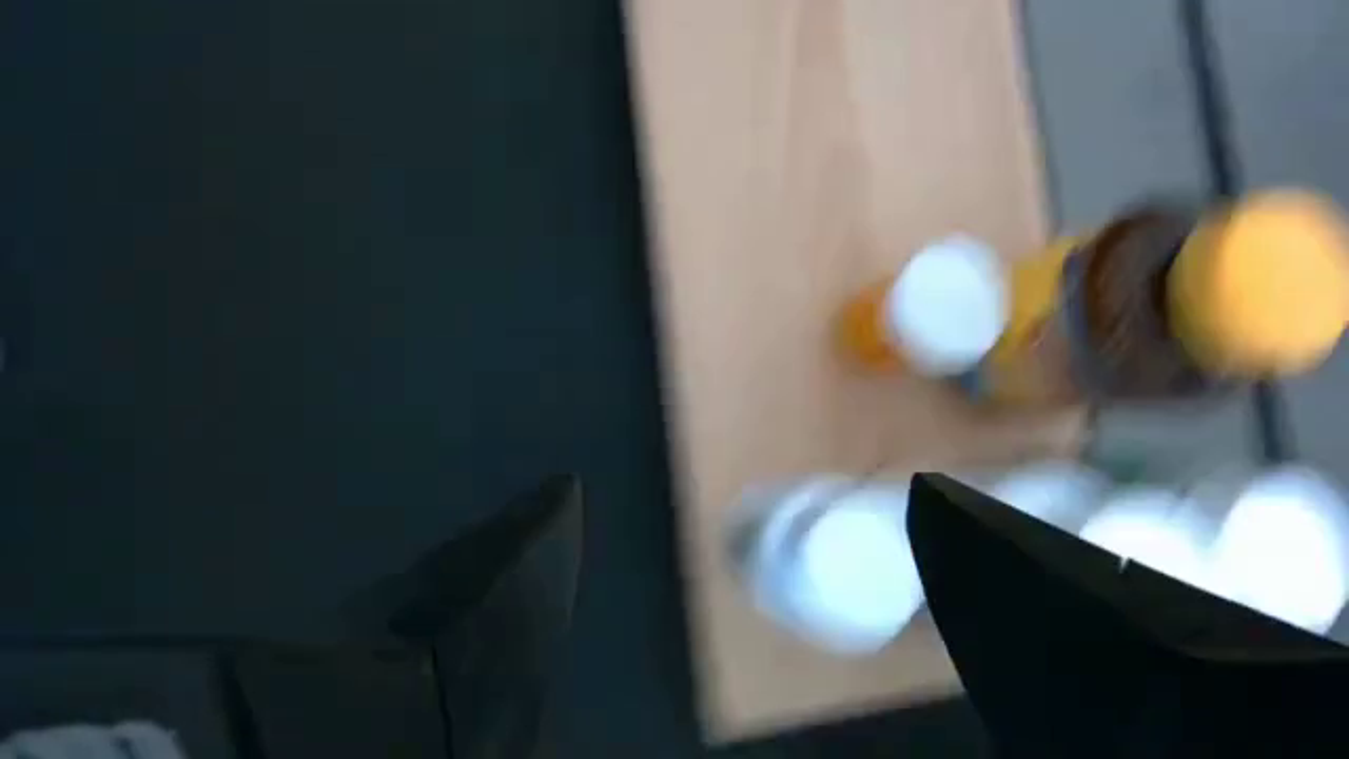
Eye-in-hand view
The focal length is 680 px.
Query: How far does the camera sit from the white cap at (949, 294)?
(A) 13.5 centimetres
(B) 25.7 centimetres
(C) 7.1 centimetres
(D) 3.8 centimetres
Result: B
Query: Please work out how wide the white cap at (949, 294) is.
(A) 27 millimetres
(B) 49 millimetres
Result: B
